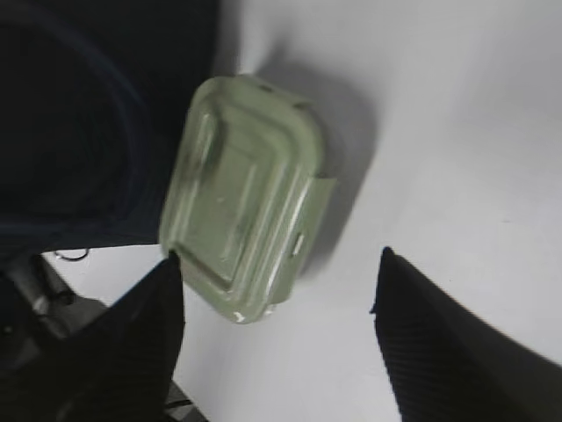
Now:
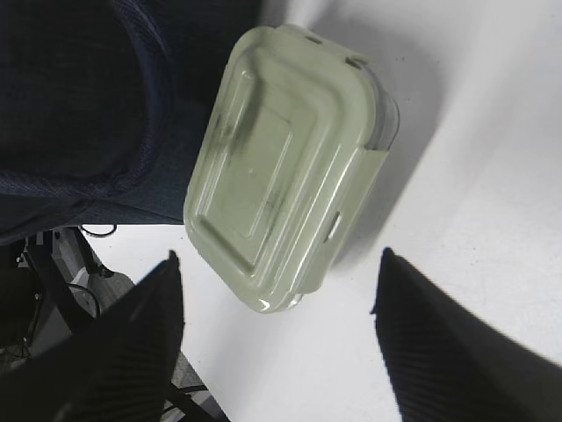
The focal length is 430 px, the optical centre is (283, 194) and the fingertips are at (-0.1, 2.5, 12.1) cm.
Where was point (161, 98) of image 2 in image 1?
[138, 143]
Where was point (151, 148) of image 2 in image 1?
[133, 185]
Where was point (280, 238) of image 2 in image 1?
[252, 257]
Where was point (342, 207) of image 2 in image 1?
[303, 227]
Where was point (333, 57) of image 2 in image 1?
[283, 103]
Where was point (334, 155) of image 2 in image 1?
[293, 184]
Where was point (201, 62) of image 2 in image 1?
[165, 105]
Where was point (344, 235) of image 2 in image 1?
[306, 251]
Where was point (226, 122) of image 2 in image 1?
[193, 158]
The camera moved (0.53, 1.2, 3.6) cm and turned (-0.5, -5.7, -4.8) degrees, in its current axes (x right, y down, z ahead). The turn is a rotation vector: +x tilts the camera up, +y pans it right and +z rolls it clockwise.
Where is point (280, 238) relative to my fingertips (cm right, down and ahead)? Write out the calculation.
Match in image 1: (252, 257)
Lens distortion: small
Without the rotation = (252, 257) rotated by (0.5, 5.7, 4.8) degrees = (290, 252)
Shift in y = 252 - 238 = 14 px
Pixels from centre = 252 - 194 = 58 px
Depth = (focal length * move down - pixels from centre * move ahead) / shift = (430 * 1.2 - 58 * 3.6) / 14 = (516 - 208.8) / 14 = 307.2 / 14 = 21.9 cm
Right of the camera = (x - centre x) * depth / focal length = (280 - 283) * 21.9 / 430 = -0.2 cm
Down from the camera = (y - centre y) * depth / focal length = (238 - 194) * 21.9 / 430 = 2.2 cm
Offset = (right, down, depth) - fingertips = (-0.2, 2.2, 21.9) - (-0.1, 2.5, 12.1) = (-0.1, -0.3, 9.8) cm
Between the fingers? no
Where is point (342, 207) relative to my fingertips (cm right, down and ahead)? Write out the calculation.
Match in image 1: (303, 227)
Lens distortion: small
Without the rotation = (303, 227) rotated by (0.5, 5.7, 4.8) degrees = (343, 227)
Shift in y = 227 - 207 = 20 px
Pixels from centre = 227 - 194 = 33 px
Depth = (focal length * move down - pixels from centre * move ahead) / shift = (430 * 1.2 - 33 * 3.6) / 20 = (516 - 118.8) / 20 = 397.2 / 20 = 19.9 cm
Right of the camera = (x - centre x) * depth / focal length = (342 - 283) * 19.9 / 430 = 2.7 cm
Down from the camera = (y - centre y) * depth / focal length = (207 - 194) * 19.9 / 430 = 0.6 cm
Offset = (right, down, depth) - fingertips = (2.7, 0.6, 19.9) - (-0.1, 2.5, 12.1) = (2.8, -1.9, 7.8) cm
Between the fingers? no
